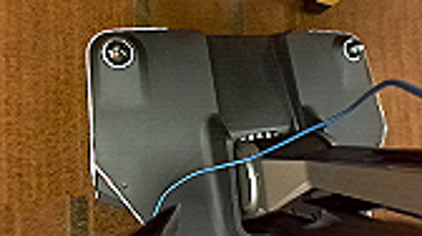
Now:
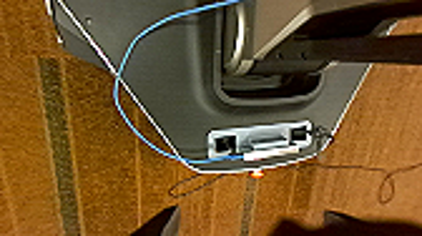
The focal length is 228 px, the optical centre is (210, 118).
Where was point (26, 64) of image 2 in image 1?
[59, 204]
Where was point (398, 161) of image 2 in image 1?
out of view
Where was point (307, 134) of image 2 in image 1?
out of view
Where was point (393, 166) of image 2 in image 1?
out of view
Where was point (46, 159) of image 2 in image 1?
out of view
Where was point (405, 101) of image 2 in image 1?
out of view
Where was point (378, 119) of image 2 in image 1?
hidden
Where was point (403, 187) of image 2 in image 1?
out of view
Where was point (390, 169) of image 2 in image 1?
out of view
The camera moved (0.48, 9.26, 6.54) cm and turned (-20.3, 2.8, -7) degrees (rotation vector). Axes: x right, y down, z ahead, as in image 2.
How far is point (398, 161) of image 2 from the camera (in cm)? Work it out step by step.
Same point in image 1: out of view, so can't triangulate
Depth ≈ 118.5 cm
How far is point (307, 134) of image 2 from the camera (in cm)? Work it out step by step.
Same point in image 1: out of view, so can't triangulate
Depth ≈ 47.4 cm
